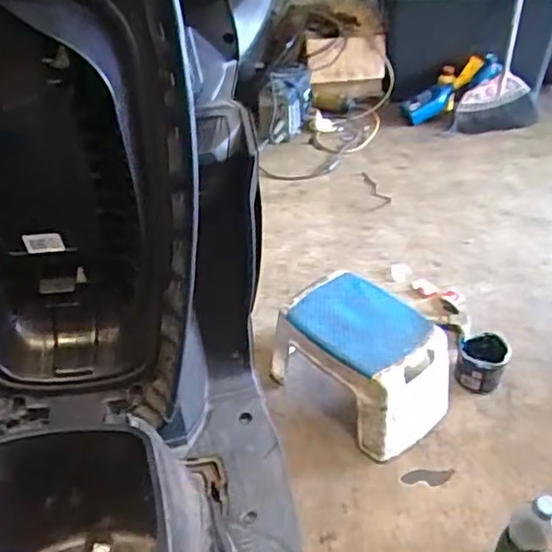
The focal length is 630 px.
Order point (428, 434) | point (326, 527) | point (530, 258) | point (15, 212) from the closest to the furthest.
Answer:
point (15, 212)
point (326, 527)
point (428, 434)
point (530, 258)

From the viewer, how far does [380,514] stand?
115.3cm

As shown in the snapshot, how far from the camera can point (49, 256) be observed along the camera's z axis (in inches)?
21.72

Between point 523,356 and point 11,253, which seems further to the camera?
point 523,356

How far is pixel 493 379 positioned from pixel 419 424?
198mm

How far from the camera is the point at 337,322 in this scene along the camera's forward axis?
124.6 centimetres

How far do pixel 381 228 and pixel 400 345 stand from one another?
2.225 ft

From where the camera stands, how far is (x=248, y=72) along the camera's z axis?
2282mm

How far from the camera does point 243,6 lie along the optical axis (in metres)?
1.95

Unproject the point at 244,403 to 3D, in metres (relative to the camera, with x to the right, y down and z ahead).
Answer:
(-0.050, 0.207, 1.014)

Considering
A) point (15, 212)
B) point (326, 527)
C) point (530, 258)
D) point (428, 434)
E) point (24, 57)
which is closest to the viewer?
point (24, 57)

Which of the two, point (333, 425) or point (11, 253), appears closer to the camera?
point (11, 253)

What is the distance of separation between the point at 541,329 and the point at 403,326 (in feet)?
1.55

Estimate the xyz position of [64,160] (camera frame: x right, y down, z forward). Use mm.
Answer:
(-164, -89, 491)

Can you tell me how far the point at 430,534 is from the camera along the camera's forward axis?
3.710 feet

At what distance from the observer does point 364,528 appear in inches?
44.20

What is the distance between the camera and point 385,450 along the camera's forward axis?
122.8 centimetres

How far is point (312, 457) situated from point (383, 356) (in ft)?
0.91

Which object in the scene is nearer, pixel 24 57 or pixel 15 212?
pixel 24 57

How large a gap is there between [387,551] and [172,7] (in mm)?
984

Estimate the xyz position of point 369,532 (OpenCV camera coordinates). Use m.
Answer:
(0.169, 0.466, 1.121)

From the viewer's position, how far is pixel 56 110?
0.46m

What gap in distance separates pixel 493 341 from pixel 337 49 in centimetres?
120.4
